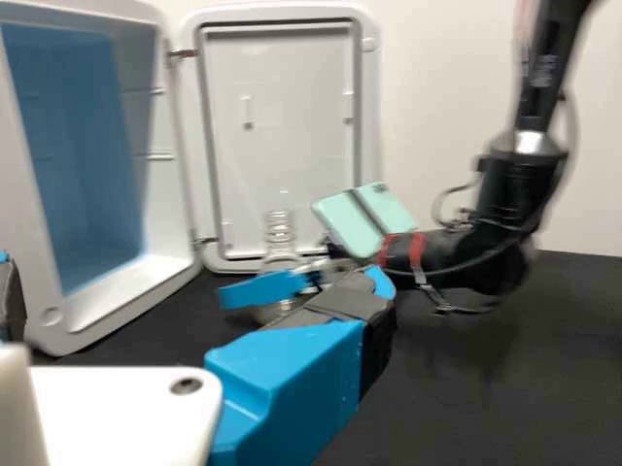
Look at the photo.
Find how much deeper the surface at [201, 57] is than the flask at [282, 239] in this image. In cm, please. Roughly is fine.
around 8 cm
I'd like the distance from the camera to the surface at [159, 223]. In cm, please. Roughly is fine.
around 64 cm
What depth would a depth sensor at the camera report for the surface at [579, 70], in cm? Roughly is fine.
around 62 cm
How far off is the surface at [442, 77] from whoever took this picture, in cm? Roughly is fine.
around 68 cm
